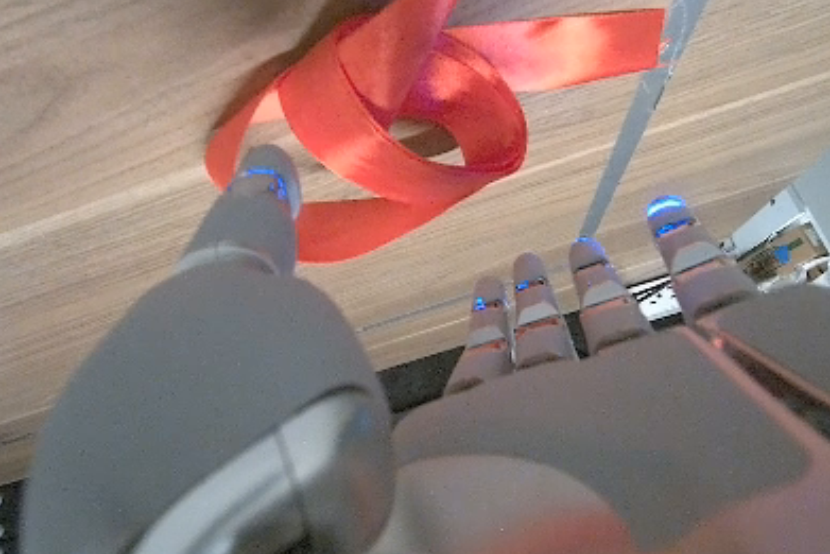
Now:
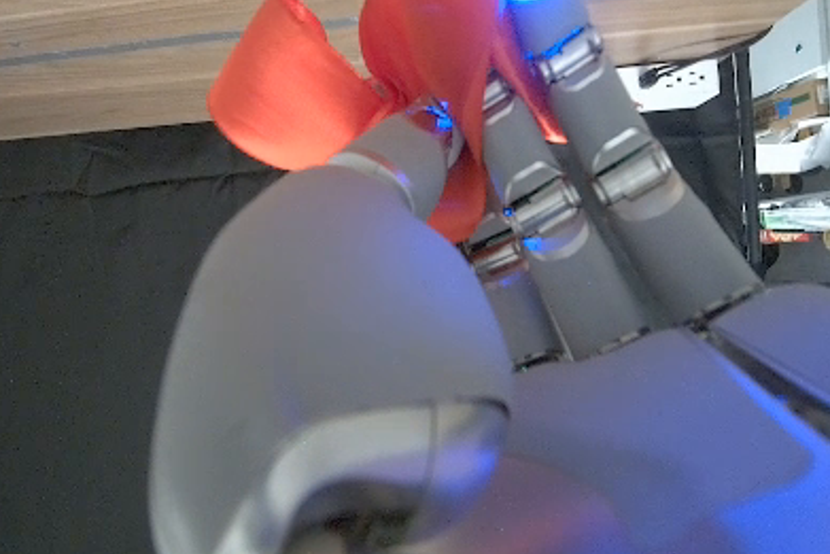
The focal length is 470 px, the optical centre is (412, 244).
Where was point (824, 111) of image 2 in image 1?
[822, 251]
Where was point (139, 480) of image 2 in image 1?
out of view
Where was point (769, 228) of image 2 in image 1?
hidden
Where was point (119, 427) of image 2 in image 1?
out of view
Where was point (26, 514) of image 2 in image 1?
out of view
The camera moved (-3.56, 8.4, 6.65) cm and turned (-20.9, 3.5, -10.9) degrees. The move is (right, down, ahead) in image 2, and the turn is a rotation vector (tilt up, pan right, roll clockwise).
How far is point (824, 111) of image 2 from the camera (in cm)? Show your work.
Same point in image 1: (822, 251)
Lens distortion: small, but non-square pixels can throw off triangulation
Estimated depth ≈ 140.6 cm
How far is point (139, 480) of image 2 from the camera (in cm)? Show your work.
Same point in image 1: out of view, so can't triangulate
Estimated depth ≈ 95.0 cm
